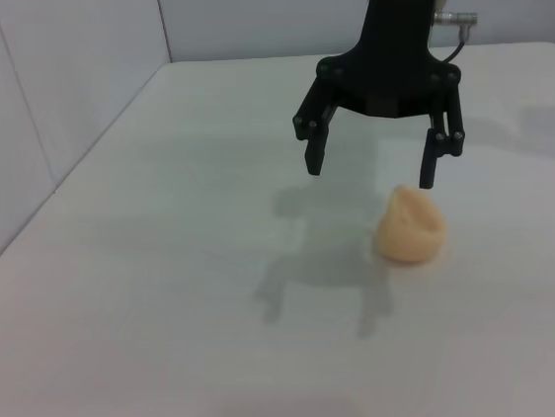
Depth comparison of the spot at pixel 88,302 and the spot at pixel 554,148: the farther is the spot at pixel 554,148.
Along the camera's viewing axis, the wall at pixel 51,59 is twenty-five inches out.
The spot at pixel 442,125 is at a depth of sixteen inches.
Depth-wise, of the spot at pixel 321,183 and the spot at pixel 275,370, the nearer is the spot at pixel 275,370.
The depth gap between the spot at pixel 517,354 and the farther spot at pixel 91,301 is three inches.
